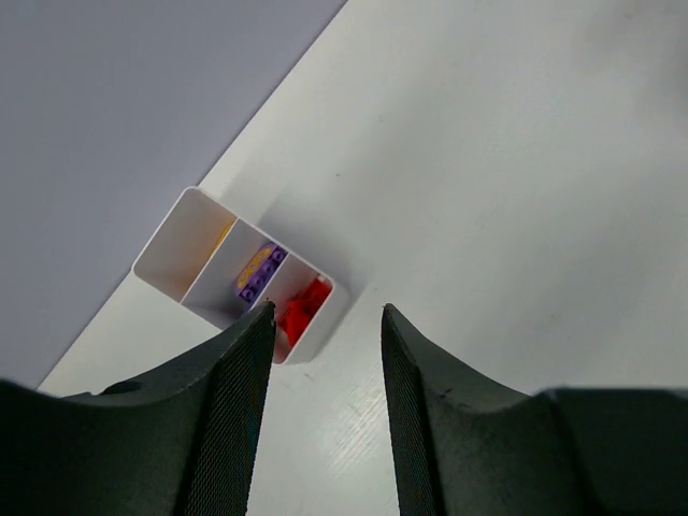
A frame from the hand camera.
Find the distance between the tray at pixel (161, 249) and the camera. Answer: Approx. 15.1 in
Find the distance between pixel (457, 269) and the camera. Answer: Approx. 16.9 in
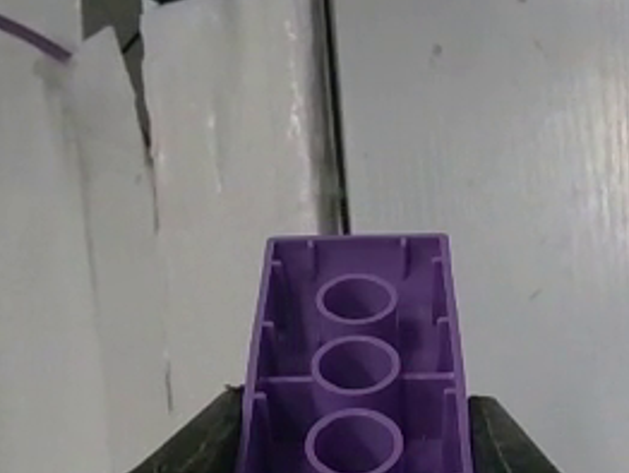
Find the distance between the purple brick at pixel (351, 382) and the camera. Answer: Approx. 5.5 in
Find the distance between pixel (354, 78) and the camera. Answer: Approx. 15.5 in
